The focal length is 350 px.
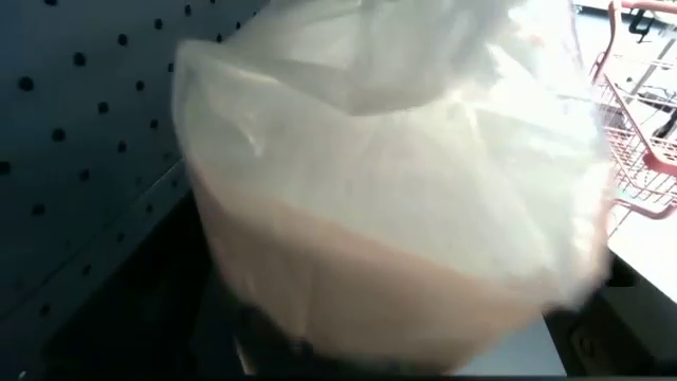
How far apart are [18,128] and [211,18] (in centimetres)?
13.0

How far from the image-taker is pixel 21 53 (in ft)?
0.441

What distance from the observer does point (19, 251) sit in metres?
0.156

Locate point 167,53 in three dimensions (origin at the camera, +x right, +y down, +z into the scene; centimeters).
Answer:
(-9.8, -8.2, 20.0)

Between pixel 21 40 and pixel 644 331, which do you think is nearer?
pixel 644 331

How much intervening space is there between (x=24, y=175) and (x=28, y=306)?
0.067m

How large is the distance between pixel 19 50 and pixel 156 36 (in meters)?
0.067

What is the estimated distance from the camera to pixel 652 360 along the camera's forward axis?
64 millimetres

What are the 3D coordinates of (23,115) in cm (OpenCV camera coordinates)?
(-12.7, -3.3, 14.1)

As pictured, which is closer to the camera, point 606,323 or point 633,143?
point 606,323

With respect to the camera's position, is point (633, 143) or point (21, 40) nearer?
point (21, 40)

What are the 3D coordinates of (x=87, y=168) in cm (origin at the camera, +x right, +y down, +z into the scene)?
(-12.6, -1.4, 17.4)

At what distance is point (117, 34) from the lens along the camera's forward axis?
0.551ft

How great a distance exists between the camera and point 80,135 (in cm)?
16.6

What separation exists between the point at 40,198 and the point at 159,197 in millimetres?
74

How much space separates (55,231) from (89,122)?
0.182 feet

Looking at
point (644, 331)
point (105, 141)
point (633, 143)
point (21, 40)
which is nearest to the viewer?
point (644, 331)

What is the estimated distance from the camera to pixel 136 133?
0.197 meters

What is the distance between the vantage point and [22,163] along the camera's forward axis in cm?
14.6

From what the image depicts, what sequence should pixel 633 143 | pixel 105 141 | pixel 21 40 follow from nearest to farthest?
pixel 21 40, pixel 105 141, pixel 633 143

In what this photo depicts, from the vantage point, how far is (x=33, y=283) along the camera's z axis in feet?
0.546

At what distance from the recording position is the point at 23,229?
155 millimetres

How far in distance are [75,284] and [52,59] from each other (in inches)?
4.54
